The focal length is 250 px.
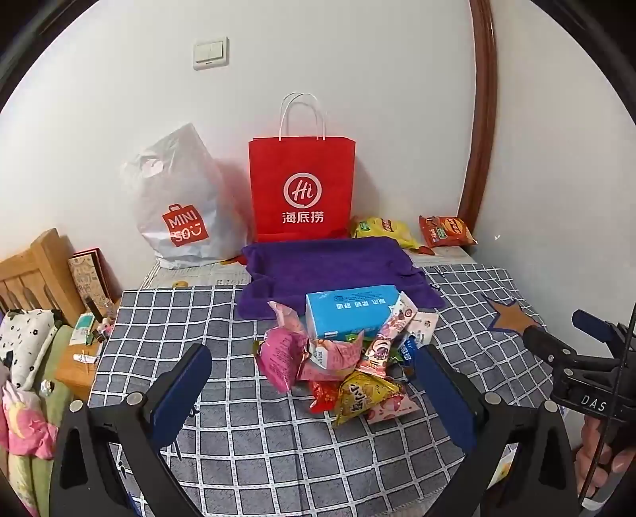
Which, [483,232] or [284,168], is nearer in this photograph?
[284,168]

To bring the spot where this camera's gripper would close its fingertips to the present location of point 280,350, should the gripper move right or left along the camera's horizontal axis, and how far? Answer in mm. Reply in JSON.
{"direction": "left", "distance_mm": 40}

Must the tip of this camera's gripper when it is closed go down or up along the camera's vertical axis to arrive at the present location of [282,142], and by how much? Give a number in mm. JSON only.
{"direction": "up", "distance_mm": 311}

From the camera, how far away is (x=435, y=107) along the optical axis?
1.723ft

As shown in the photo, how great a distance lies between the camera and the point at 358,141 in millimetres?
573

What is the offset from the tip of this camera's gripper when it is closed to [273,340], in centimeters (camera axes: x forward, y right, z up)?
(16.7, -5.0, -4.6)

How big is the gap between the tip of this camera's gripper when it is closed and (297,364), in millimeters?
181

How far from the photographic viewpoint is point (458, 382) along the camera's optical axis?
7.1 cm

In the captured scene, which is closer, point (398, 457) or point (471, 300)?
point (398, 457)

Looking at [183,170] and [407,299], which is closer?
[407,299]

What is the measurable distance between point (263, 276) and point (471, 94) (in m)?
0.842

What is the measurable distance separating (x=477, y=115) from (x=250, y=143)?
708mm

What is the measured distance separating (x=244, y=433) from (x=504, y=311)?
0.549 meters

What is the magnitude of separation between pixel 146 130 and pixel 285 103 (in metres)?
0.369

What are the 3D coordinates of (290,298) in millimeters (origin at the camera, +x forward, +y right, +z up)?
(403, -37, -38)

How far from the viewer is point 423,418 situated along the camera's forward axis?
10.03 inches

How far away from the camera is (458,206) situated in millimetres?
738

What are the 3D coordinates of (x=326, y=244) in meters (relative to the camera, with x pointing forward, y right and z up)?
(0.581, 0.032, 0.076)

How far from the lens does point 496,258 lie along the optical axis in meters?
0.632

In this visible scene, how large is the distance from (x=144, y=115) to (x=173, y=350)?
0.576m

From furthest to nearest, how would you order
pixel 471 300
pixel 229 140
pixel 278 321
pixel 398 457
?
1. pixel 229 140
2. pixel 471 300
3. pixel 278 321
4. pixel 398 457

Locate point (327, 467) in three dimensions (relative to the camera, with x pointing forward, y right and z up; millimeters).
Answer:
(214, 16, -217)

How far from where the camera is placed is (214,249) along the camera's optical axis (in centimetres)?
52.8

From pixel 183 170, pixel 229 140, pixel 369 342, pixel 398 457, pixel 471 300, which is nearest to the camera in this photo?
pixel 398 457

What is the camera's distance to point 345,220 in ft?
1.875

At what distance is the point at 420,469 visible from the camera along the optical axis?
0.203 meters

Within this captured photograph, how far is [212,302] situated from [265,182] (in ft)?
0.902
